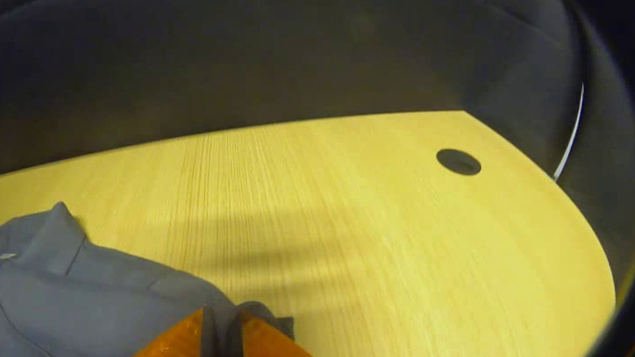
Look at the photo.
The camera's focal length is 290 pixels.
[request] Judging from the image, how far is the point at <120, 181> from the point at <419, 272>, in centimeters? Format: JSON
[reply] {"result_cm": 29.0}
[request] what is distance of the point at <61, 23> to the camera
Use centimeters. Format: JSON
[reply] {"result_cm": 14.7}
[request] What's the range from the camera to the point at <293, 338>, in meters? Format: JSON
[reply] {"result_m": 0.135}
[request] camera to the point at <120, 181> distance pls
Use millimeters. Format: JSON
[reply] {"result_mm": 244}
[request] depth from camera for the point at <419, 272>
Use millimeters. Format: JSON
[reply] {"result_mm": 178}
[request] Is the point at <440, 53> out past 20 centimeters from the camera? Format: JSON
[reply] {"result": true}
